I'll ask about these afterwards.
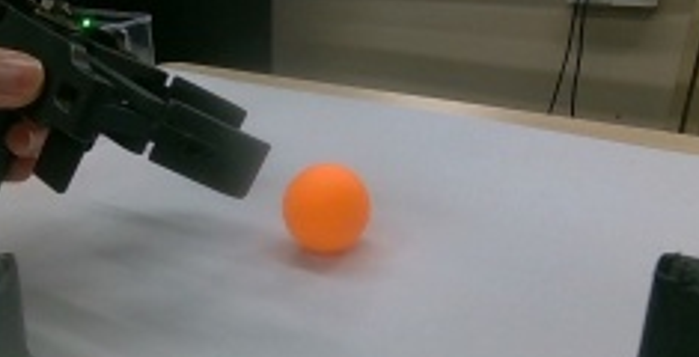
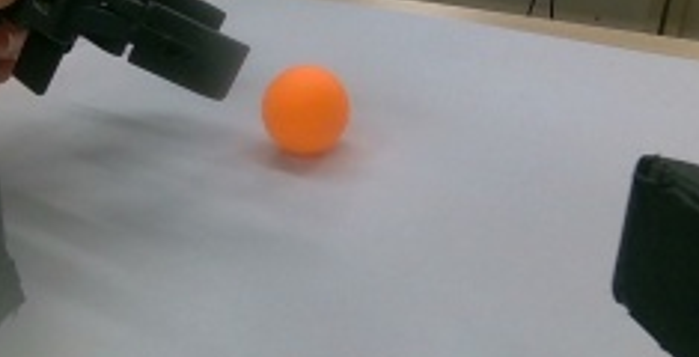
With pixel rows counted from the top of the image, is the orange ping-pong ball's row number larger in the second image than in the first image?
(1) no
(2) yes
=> (1) no
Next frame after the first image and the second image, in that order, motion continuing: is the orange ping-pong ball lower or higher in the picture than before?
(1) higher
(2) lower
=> (1) higher
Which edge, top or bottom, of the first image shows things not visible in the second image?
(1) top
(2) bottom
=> (1) top
